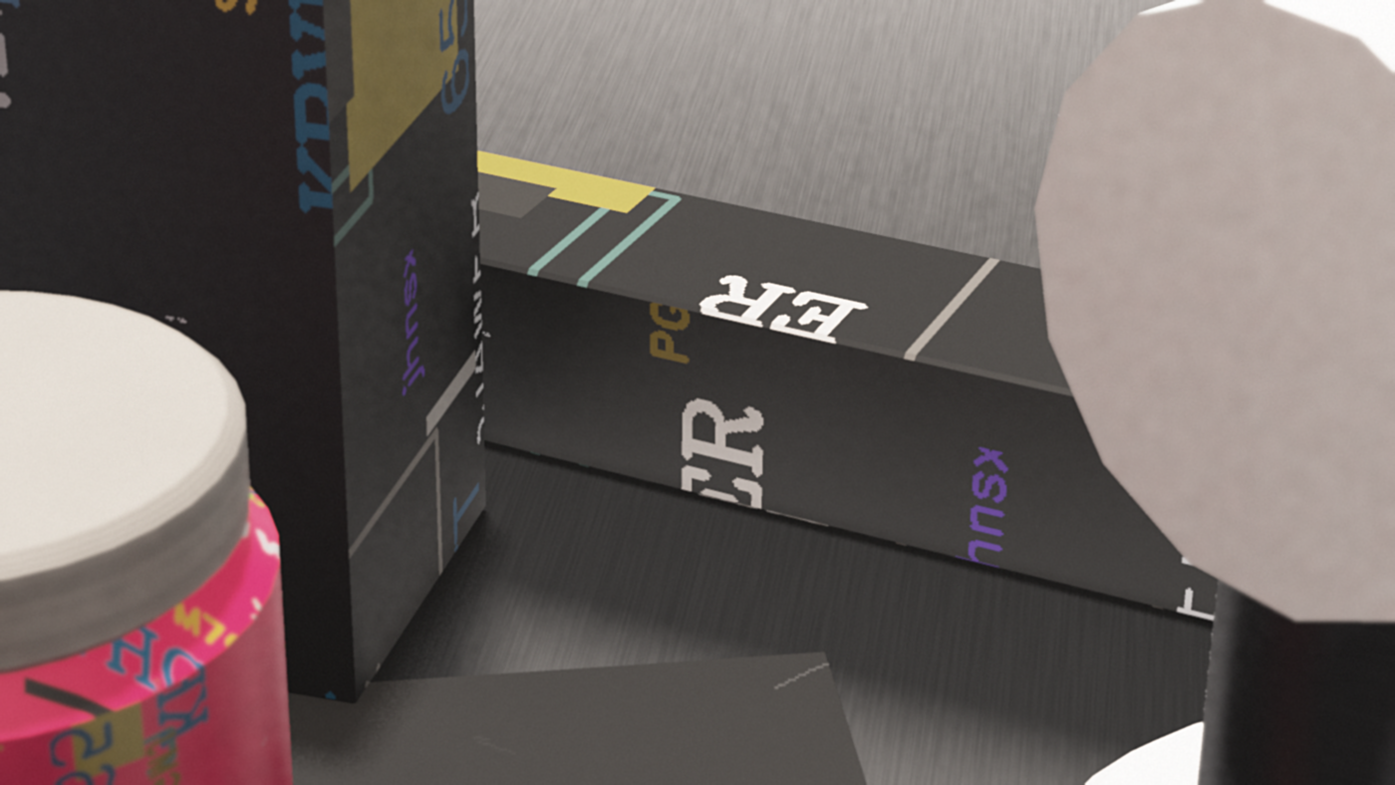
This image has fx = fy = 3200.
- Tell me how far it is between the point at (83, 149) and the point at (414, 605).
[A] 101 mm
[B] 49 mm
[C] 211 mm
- [A] 101 mm
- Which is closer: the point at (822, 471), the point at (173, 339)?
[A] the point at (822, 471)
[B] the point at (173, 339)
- [B] the point at (173, 339)
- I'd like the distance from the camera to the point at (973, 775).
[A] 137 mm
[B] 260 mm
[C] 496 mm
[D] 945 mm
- [C] 496 mm
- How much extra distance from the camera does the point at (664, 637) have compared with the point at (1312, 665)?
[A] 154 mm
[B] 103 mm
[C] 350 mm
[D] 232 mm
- [A] 154 mm
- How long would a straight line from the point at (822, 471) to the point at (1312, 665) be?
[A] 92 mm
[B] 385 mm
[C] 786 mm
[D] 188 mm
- [D] 188 mm
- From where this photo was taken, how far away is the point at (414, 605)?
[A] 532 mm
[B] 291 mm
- [A] 532 mm
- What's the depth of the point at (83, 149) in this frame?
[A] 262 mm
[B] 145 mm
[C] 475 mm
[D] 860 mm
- [C] 475 mm
